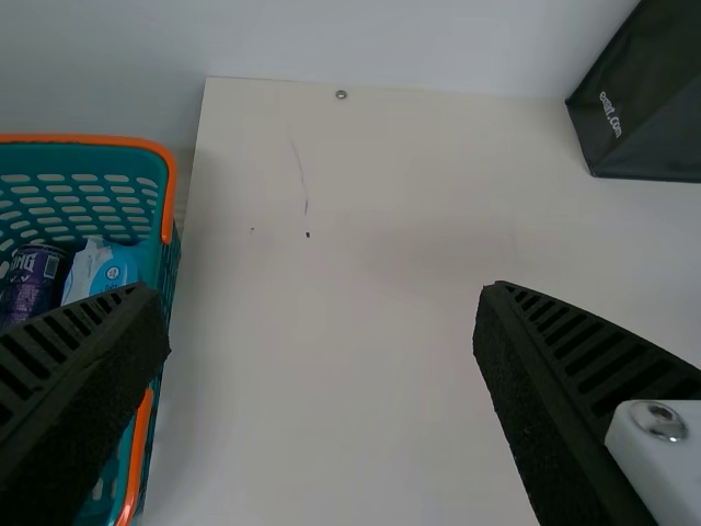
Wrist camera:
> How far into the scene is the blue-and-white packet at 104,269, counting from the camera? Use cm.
It's roughly 50.6 centimetres from the lens.
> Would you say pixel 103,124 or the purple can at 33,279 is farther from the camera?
Pixel 103,124 is the farther one.
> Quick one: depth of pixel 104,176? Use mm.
The depth is 454 millimetres.
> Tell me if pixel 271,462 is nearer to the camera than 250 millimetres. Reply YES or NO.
NO
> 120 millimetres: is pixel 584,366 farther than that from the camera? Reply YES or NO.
NO
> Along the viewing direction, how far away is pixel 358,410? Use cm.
38.0 centimetres.
